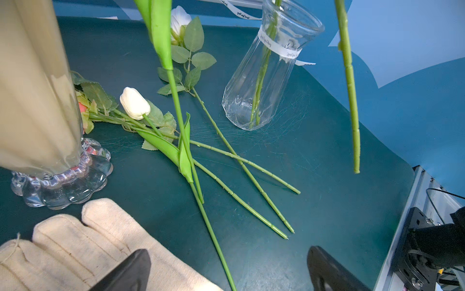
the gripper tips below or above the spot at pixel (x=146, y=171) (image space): below
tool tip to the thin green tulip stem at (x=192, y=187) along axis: 12.3 cm
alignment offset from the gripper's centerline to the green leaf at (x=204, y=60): left: 5.6 cm, up: 10.1 cm
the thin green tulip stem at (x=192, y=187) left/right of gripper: left
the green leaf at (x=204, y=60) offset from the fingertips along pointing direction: 34.1 cm
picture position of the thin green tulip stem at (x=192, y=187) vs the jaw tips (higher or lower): higher
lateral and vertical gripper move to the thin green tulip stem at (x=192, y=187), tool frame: left: 5.2 cm, down: 5.3 cm
